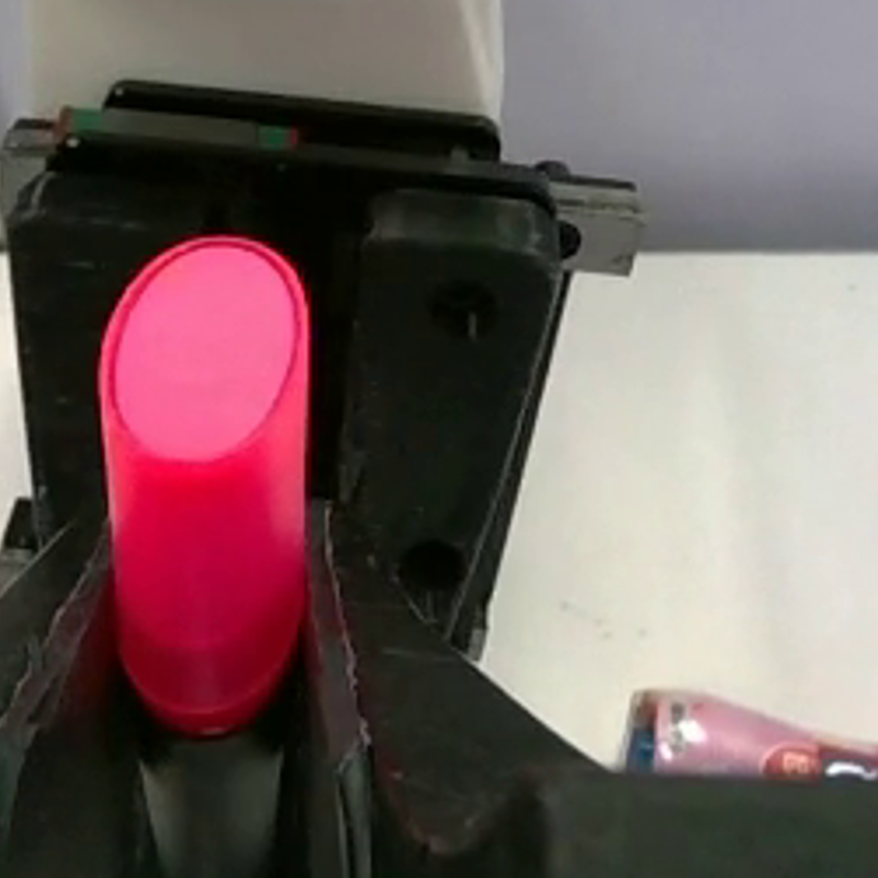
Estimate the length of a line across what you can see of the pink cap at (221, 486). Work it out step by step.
Actual size: about 1.5 cm
Endpoints: (110, 486), (306, 486)
Size in the image = 306 - 110 = 196 px
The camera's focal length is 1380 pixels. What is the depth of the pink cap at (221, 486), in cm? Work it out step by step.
Distance from the camera = focal length * actual size / size in the image = 1380 * 1.5 / 196 = 10.6 cm
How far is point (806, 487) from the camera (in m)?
0.660
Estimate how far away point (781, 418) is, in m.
0.696
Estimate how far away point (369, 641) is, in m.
0.100
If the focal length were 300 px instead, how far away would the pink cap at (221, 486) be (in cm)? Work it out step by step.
Distance from the camera = focal length * actual size / size in the image = 300 * 1.5 / 196 = 2.3 cm
